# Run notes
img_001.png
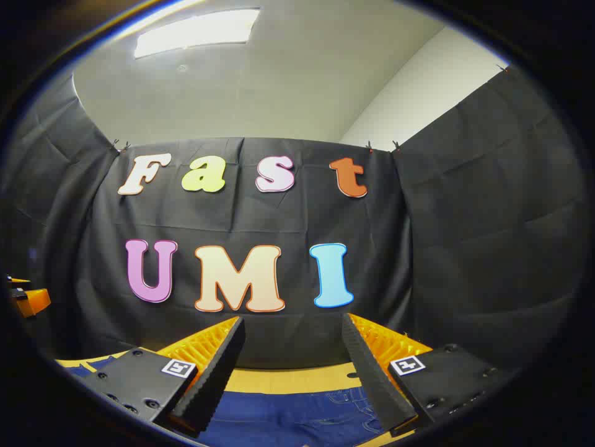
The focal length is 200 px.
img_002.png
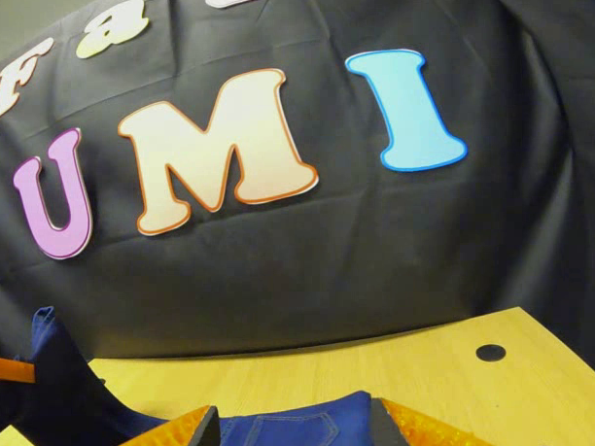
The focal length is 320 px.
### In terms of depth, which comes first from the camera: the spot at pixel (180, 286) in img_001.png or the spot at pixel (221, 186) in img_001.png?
the spot at pixel (180, 286) in img_001.png

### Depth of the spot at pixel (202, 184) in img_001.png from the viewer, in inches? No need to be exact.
approximately 29 in

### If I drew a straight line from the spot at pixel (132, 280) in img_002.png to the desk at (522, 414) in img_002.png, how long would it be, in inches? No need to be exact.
approximately 31 in

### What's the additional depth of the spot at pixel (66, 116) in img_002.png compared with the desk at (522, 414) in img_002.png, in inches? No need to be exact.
approximately 13 in

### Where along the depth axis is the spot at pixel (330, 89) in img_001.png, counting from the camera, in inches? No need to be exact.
approximately 52 in

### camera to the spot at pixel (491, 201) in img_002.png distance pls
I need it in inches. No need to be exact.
approximately 21 in

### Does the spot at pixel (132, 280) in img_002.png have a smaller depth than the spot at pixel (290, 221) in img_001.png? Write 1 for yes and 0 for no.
1

